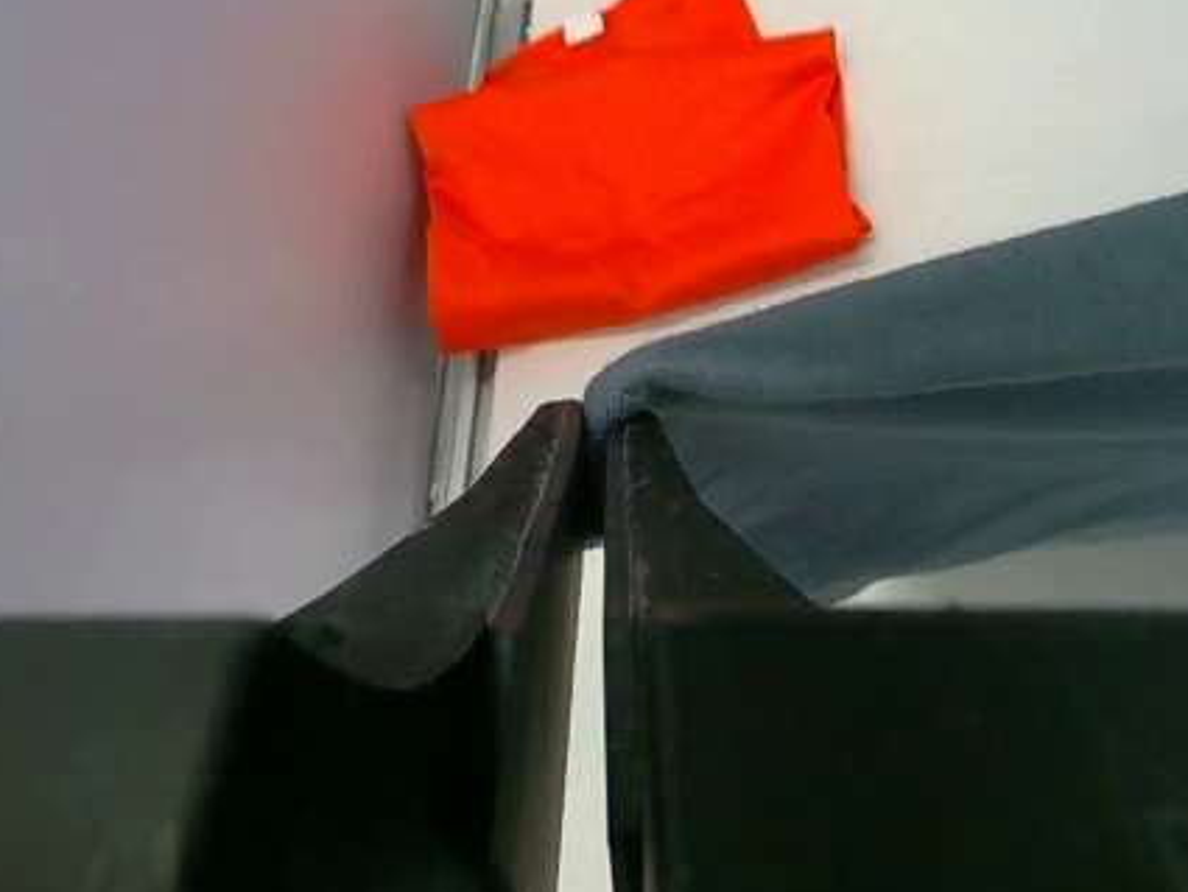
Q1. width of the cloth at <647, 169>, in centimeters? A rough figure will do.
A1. 25

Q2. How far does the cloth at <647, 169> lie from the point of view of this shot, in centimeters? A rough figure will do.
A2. 64

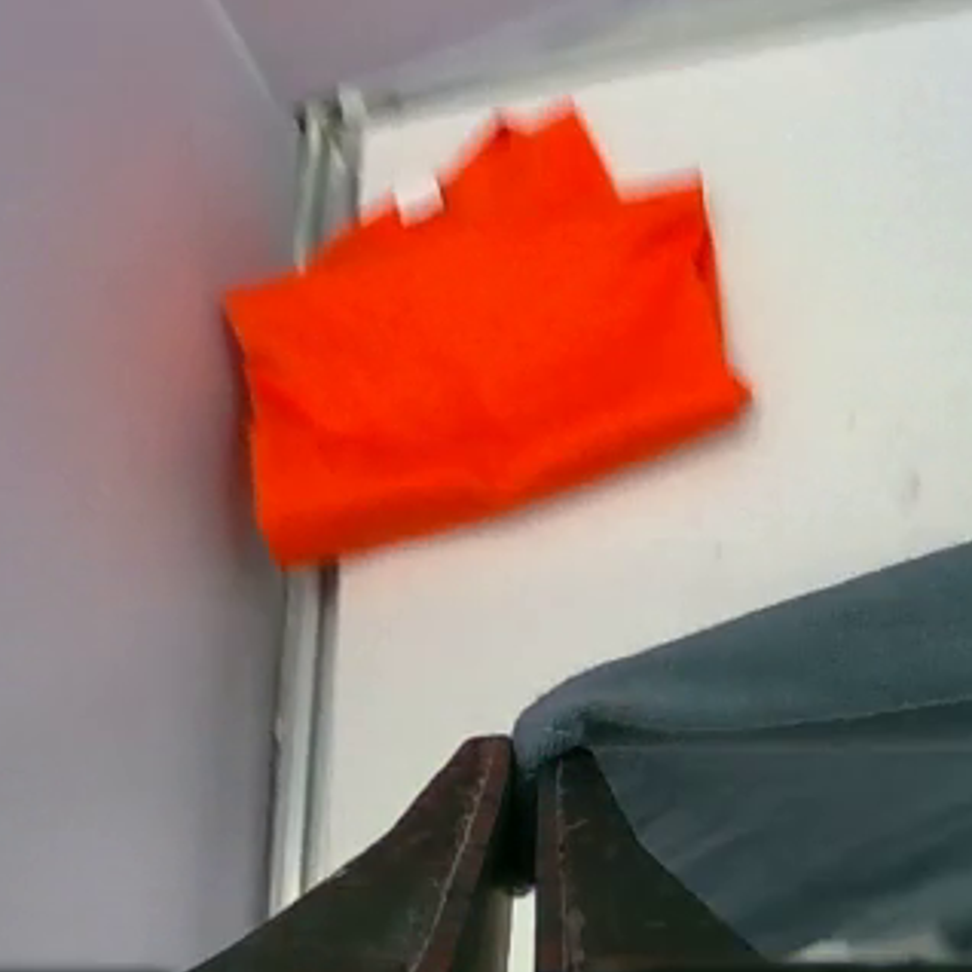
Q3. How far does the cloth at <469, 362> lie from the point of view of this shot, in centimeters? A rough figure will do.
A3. 60

